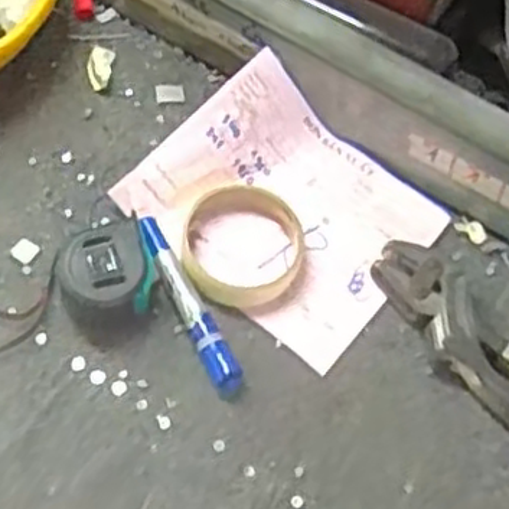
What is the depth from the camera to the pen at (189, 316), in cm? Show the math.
Edges: (141, 215), (237, 397)
True size across the line of sight: about 13.9 cm
Size in the image = sqrt((237 - 141)^2 + (397 - 215)^2) = 206 px
Focal length: about 930 px
Depth = focal length * true size / size in the image = 930 * 13.9 / 206 = 62.8 cm
